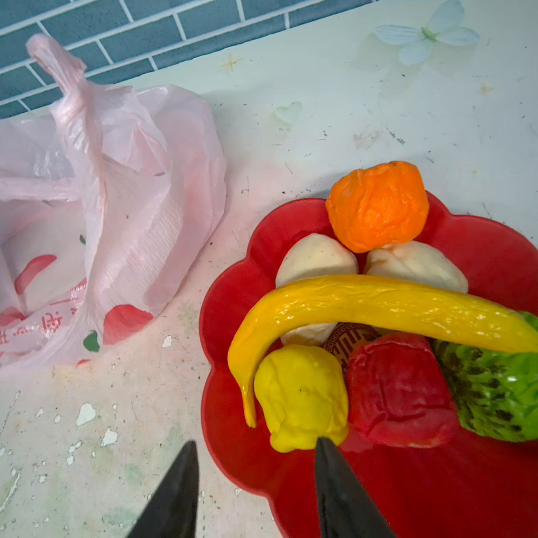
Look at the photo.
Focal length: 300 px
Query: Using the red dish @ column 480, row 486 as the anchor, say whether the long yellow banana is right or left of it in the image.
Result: left
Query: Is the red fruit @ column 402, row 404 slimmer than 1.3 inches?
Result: no
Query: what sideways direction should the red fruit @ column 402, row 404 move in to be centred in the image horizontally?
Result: left
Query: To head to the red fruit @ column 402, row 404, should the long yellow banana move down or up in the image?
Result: down
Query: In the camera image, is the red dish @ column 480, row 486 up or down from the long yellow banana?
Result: down
